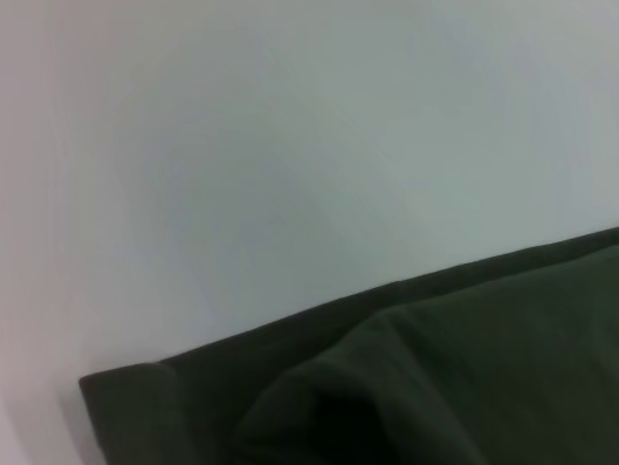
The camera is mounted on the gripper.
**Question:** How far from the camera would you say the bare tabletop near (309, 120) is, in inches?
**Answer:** The camera is 12.9in from the bare tabletop near (309, 120).

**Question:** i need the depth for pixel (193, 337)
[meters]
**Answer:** The camera is 0.249m from pixel (193, 337).

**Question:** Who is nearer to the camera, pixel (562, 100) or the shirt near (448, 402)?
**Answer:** The shirt near (448, 402) is nearer.

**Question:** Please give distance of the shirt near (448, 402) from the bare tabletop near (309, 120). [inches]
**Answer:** Somewhere around 5.9in.

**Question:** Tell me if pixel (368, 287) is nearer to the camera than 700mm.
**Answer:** Yes

